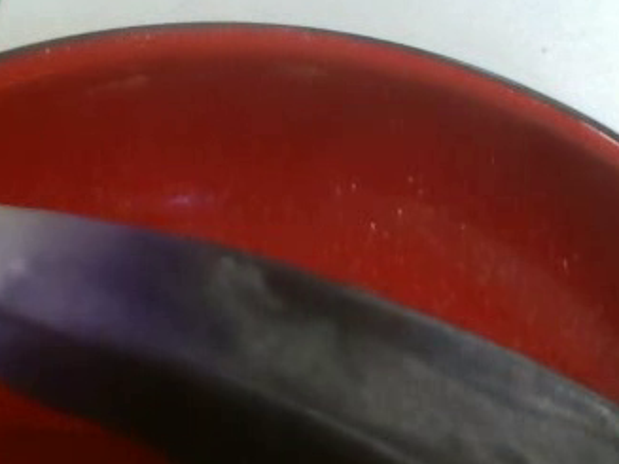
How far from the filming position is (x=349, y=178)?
264 mm

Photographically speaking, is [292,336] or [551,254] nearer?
[292,336]

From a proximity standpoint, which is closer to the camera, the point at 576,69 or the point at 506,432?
the point at 506,432

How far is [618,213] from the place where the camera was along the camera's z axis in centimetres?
25.2

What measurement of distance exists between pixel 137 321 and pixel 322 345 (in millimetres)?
32

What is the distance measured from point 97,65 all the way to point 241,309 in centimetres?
8.0

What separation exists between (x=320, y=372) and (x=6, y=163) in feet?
0.315

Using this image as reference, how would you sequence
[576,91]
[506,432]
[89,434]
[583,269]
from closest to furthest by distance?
[506,432] → [89,434] → [583,269] → [576,91]

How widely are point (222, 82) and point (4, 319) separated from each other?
0.086m

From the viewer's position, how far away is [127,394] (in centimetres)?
19.4

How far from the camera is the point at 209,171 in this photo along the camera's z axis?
0.261 metres

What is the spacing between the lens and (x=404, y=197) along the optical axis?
264mm

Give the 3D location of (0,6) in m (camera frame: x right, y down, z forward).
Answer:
(-0.077, -0.056, 0.287)

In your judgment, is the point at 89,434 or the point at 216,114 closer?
the point at 89,434

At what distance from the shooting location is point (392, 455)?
0.183 m

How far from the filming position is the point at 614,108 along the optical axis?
0.969ft

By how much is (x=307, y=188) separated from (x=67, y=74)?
5.9 cm

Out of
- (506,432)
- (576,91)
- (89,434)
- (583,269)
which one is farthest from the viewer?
(576,91)

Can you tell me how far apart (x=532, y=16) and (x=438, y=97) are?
66mm

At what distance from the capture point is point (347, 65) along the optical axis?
257 mm

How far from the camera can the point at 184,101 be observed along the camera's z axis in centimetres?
25.7

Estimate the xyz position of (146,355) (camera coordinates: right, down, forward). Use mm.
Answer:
(-27, 20, 188)

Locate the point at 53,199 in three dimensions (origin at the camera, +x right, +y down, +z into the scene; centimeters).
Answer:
(-5.6, -0.7, 25.2)
